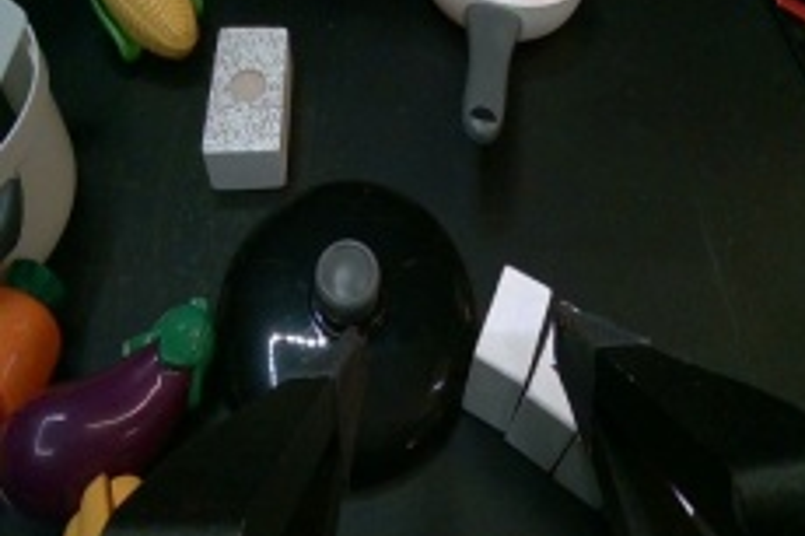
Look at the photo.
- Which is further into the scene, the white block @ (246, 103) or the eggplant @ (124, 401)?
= white block
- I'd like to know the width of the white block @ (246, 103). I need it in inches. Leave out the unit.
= 1.5
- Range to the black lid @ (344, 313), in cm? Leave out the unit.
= 21.4
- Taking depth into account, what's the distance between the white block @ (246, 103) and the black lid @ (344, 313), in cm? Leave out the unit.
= 11.0
